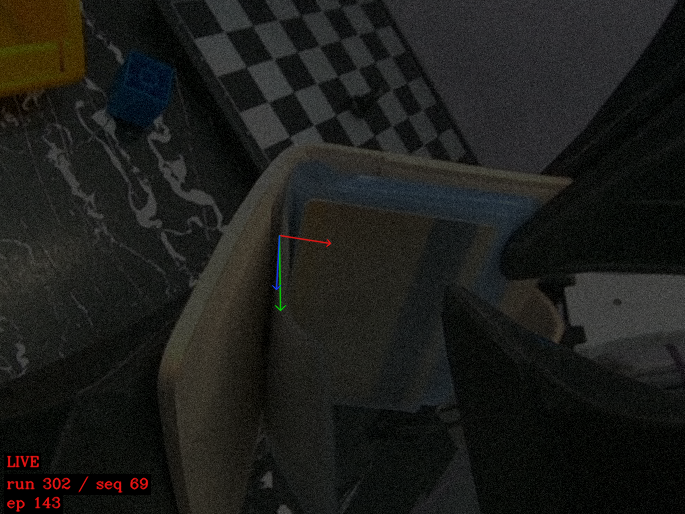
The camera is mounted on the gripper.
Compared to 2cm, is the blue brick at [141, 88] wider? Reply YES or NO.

YES

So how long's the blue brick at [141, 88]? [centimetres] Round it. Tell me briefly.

I'd guess 5cm.

